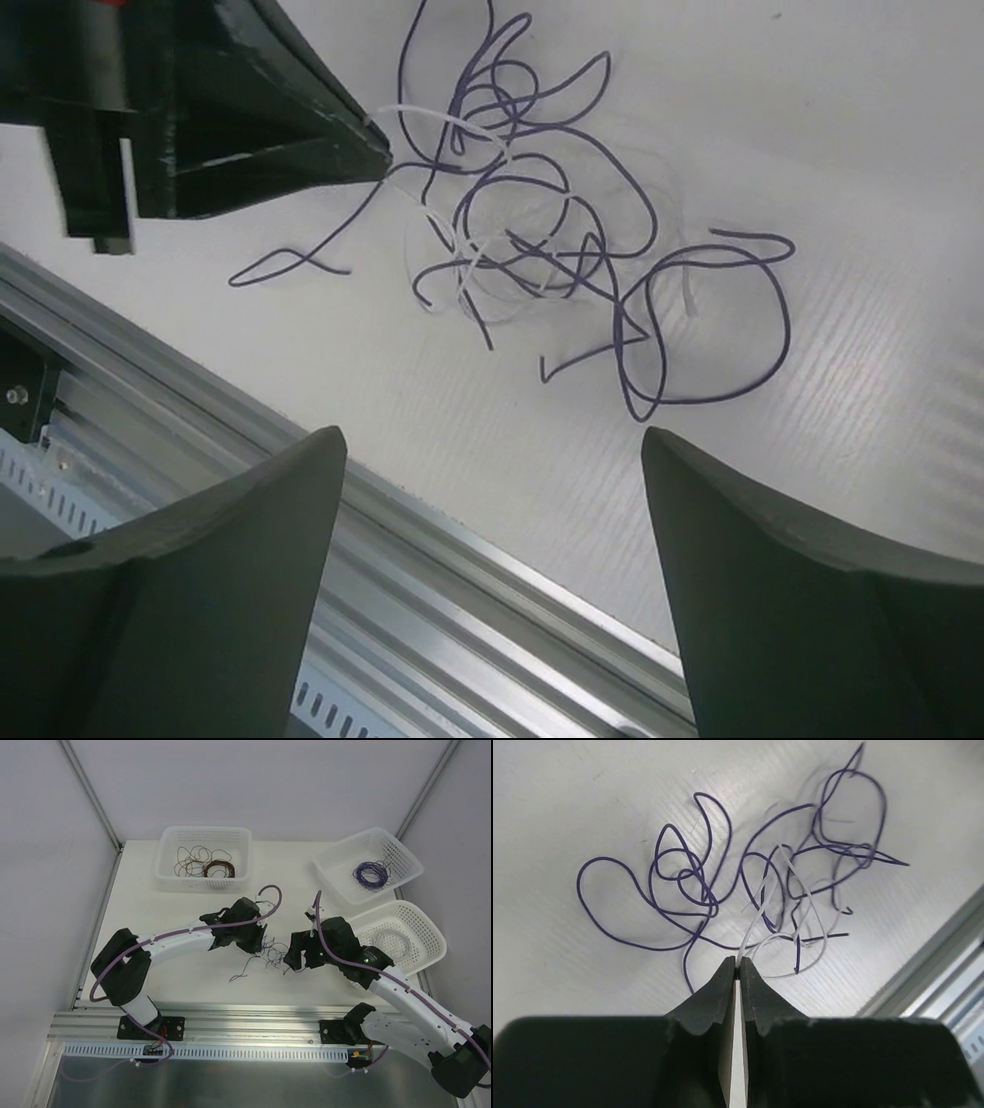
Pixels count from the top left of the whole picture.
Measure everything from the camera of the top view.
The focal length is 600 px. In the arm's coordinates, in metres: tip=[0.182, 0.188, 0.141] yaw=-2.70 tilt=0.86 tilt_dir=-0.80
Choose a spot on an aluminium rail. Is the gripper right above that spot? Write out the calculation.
Aluminium rail: pixel (462, 616)
Spot straight below the gripper: (595, 392)
Error right in the image ≈ -0.069 m
Error up in the image ≈ -0.119 m
Image right, in the arm's axes = (cos(yaw), sin(yaw)) = (cos(-2.70), sin(-2.70)) = (-0.904, -0.427)
Image up, in the arm's axes = (-sin(yaw), cos(yaw)) = (0.427, -0.904)
Move = error right × image right + error up × image up = -0.069 × (-0.904, -0.427) + (-0.119) × (0.427, -0.904) = (0.012, 0.137) m
New position = tip + move = (0.182, 0.188) + (0.012, 0.137) = (0.194, 0.325) m
Length of the move = √(0.012² + 0.137²) = 0.138 m
Lined up (within 0.02 m)? 0.138 ≥ 0.02, so no
